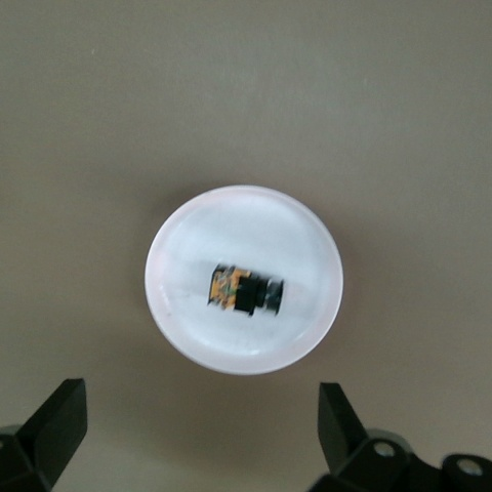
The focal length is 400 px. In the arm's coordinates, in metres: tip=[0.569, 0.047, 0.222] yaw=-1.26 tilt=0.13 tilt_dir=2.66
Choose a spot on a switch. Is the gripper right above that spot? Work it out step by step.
Switch: pixel (244, 292)
Spot straight below the gripper: (239, 262)
Offset right in the image ≈ 0.006 m
Offset up in the image ≈ -0.022 m
Image right, in the arm's axes = (cos(yaw), sin(yaw)) = (cos(-1.26), sin(-1.26)) = (0.306, -0.952)
Image up, in the arm's axes = (-sin(yaw), cos(yaw)) = (0.952, 0.306)
Move = offset right × image right + offset up × image up = 0.006 × (0.306, -0.952) + (-0.022) × (0.952, 0.306) = (-0.019, -0.012) m
New position = tip + move = (0.569, 0.047) + (-0.019, -0.012) = (0.550, 0.035) m
Distance to move = √((-0.019)² + (-0.012)²) = 0.022 m
Lined up (within 0.02 m)? 0.022 ≥ 0.02, so no
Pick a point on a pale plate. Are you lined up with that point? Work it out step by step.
Pale plate: pixel (194, 338)
Spot straight below the gripper: (239, 262)
Offset right in the image ≈ -0.047 m
Offset up in the image ≈ -0.080 m
Image right, in the arm's axes = (cos(yaw), sin(yaw)) = (cos(-1.26), sin(-1.26)) = (0.306, -0.952)
Image up, in the arm's axes = (-sin(yaw), cos(yaw)) = (0.952, 0.306)
Move = offset right × image right + offset up × image up = -0.047 × (0.306, -0.952) + (-0.080) × (0.952, 0.306) = (-0.091, 0.020) m
New position = tip + move = (0.569, 0.047) + (-0.091, 0.020) = (0.478, 0.067) m
Distance to move = √((-0.091)² + 0.020²) = 0.093 m
Lined up (within 0.02 m)? 0.093 ≥ 0.02, so no
